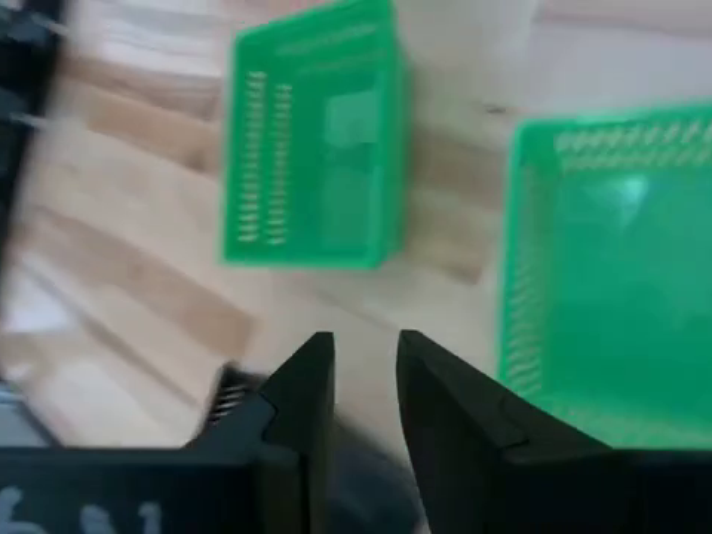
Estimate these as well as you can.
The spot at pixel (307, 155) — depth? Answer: I'd say 346 mm.
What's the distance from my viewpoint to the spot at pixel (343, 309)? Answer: It's 337 mm away.
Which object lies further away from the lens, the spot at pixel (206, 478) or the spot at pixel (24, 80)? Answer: The spot at pixel (24, 80), by depth.
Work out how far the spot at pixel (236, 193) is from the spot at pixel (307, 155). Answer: Somewhere around 65 mm.
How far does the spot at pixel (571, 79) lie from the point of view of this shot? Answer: Roughly 274 mm from the viewpoint.
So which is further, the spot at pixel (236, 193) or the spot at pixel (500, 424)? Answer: My answer is the spot at pixel (236, 193).
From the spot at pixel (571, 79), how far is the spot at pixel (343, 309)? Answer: Best guess: 194 mm.
